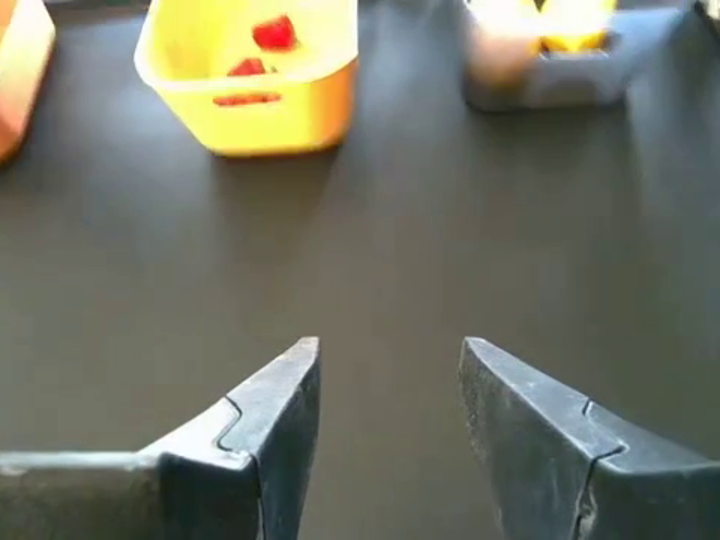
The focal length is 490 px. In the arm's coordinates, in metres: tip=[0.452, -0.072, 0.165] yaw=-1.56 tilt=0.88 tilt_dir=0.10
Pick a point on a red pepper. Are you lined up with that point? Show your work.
Red pepper: pixel (275, 32)
Where the gripper would land if lowered straight down: (408, 472)
Gap right in the picture ≈ -0.088 m
Gap up in the picture ≈ 0.336 m
Picture right, in the arm's axes = (cos(yaw), sin(yaw)) = (cos(-1.56), sin(-1.56)) = (0.011, -1.000)
Picture up, in the arm's axes = (-sin(yaw), cos(yaw)) = (1.000, 0.011)
Move = gap right × picture right + gap up × picture up = -0.088 × (0.011, -1.000) + 0.336 × (1.000, 0.011) = (0.335, 0.092) m
New position = tip + move = (0.452, -0.072) + (0.335, 0.092) = (0.787, 0.020) m
Distance to move = √(0.335² + 0.092²) = 0.347 m
Lined up (within 0.02 m)? 0.347 ≥ 0.02, so no
